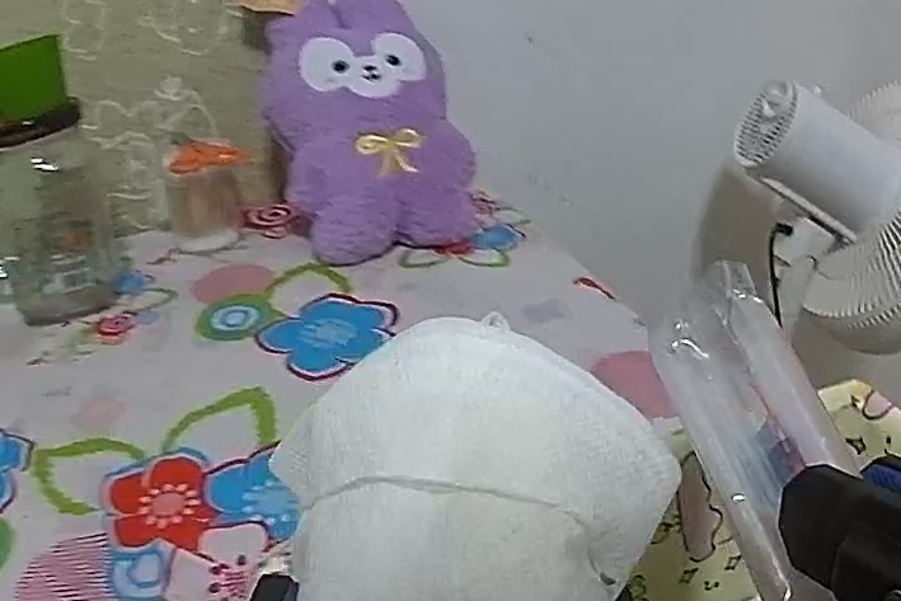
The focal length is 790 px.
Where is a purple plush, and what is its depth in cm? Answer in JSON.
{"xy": [355, 84], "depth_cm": 51.5}
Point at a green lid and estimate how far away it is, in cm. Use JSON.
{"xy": [23, 73], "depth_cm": 40.8}
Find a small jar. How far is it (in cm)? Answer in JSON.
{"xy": [51, 216], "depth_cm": 44.9}
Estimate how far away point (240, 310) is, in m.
0.49
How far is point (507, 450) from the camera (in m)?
0.11
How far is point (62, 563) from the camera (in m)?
0.31
